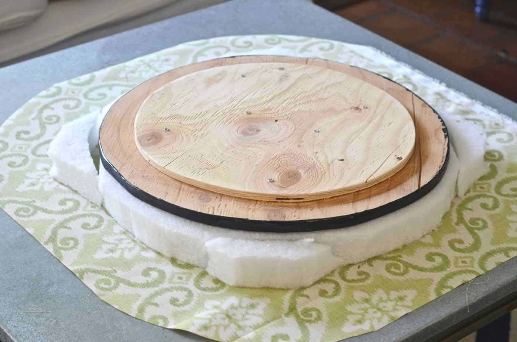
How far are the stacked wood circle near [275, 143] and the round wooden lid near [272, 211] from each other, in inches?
Roughly 4.5 inches.
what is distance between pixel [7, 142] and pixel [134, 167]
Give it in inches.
Roughly 9.3 inches.
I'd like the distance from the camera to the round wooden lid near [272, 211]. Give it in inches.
Roughly 41.1 inches.
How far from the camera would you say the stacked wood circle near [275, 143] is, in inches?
Roughly 44.7 inches.
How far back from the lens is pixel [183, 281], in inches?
Roughly 41.6 inches.
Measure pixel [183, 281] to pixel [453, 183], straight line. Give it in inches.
Roughly 12.6 inches.
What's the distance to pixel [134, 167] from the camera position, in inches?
Roughly 43.6 inches.
